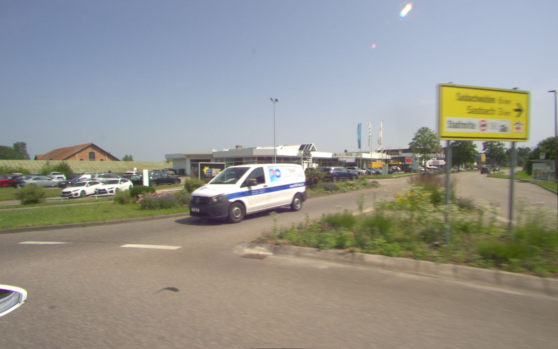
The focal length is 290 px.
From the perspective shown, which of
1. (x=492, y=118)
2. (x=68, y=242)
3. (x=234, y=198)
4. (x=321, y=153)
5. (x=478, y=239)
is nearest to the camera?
(x=478, y=239)

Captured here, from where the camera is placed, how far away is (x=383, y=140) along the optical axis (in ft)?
136

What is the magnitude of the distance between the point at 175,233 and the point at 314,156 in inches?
2065

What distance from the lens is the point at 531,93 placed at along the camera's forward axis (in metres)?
5.93

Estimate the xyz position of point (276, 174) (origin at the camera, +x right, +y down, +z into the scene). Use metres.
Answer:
(-0.09, -0.20, 10.69)

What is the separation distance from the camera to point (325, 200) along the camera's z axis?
15612 millimetres

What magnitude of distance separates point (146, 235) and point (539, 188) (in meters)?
31.3

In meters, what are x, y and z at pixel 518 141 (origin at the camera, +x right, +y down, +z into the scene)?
(4.91, -0.76, 5.85)

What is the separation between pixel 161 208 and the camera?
12210 millimetres

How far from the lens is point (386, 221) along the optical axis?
692 centimetres

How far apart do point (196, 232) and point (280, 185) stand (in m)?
3.92

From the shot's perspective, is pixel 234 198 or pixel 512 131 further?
pixel 234 198

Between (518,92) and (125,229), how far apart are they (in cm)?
1026

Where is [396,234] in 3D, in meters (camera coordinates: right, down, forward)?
(2.72, 1.21, 6.61)

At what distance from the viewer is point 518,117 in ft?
19.2

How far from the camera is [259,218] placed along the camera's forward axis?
9919 millimetres

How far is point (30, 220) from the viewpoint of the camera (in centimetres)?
998

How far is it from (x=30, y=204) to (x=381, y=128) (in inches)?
1526

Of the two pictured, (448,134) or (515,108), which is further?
(515,108)

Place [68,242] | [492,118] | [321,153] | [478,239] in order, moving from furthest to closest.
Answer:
[321,153] > [68,242] > [492,118] > [478,239]

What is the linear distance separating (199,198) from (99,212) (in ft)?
18.0

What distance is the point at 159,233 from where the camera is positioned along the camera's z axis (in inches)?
304

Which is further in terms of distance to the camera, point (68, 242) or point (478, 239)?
point (68, 242)
